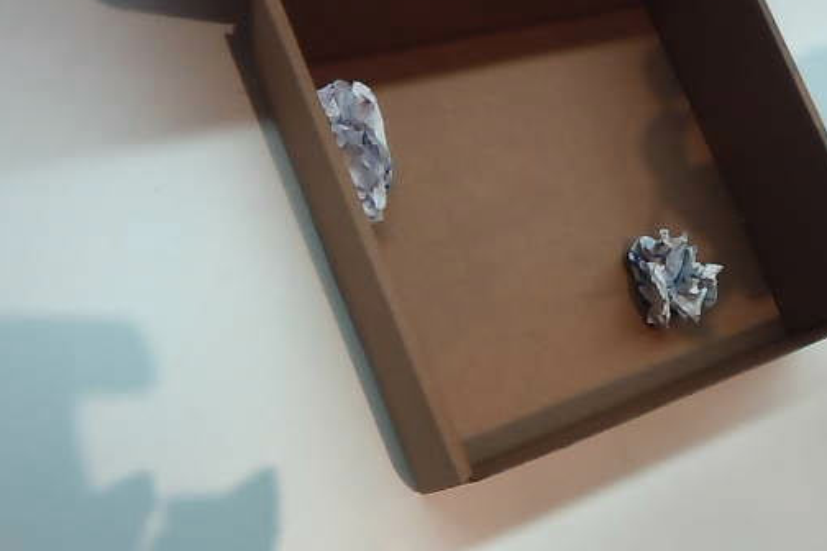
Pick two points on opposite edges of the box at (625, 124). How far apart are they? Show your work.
True span: about 21.4 cm
Edge pixels: (323, 242), (791, 61)
Span in pixels = sqrt((791 - 323)^2 + (242 - 61)^2) = 502 px
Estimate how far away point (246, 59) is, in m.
0.310
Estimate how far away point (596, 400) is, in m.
0.327
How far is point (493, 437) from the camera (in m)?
0.308
